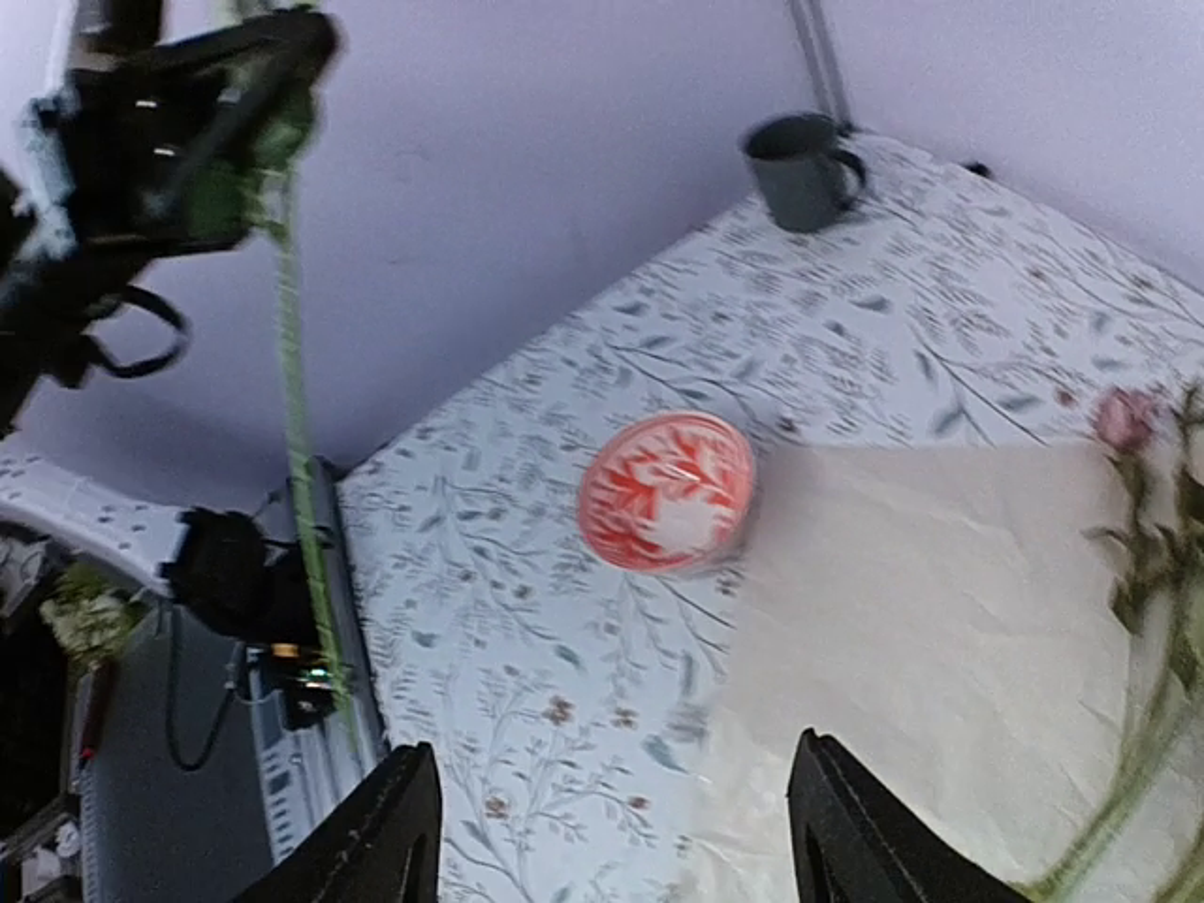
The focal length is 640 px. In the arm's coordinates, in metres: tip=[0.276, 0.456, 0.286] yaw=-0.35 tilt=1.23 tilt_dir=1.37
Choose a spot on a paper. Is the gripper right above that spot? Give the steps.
Paper: at (926, 619)
Where the gripper would land: (822, 869)
Gap right in the image ≈ 0.082 m
Gap up in the image ≈ 0.123 m
Image right, in the arm's axes = (cos(yaw), sin(yaw)) = (cos(-0.35), sin(-0.35)) = (0.939, -0.343)
Image up, in the arm's axes = (-sin(yaw), cos(yaw)) = (0.343, 0.939)
Move = gap right × image right + gap up × image up = 0.082 × (0.939, -0.343) + 0.123 × (0.343, 0.939) = (0.119, 0.087) m
New position = tip + move = (0.276, 0.456) + (0.119, 0.087) = (0.395, 0.543) m
Length of the move = √(0.119² + 0.087²) = 0.147 m
Lined up (within 0.02 m)? 0.147 ≥ 0.02, so no
